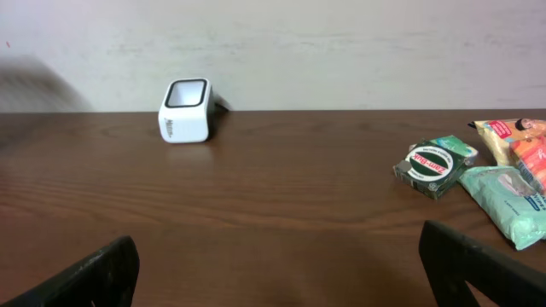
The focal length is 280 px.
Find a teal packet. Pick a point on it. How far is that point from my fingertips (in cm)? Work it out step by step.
Where the fingertips would meet: pixel (269, 254), depth ~ 9.5 cm
Teal packet: pixel (513, 204), depth ~ 28.8 cm
Forward = object depth - fingertip depth = 28.8 - 9.5 = 19.3 cm
Right of the fingertips ~ 25.6 cm
Down from the fingertips ~ 2.0 cm
Distance = sqrt(forward**2 + right**2 + down**2) = sqrt(19.3**2 + 25.6**2 + 2.0**2) = 32.1 cm
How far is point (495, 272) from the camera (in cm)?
6.1
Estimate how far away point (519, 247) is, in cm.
27.1
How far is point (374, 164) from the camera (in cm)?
41.9
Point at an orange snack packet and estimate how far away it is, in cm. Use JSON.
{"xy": [527, 149], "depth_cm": 33.5}
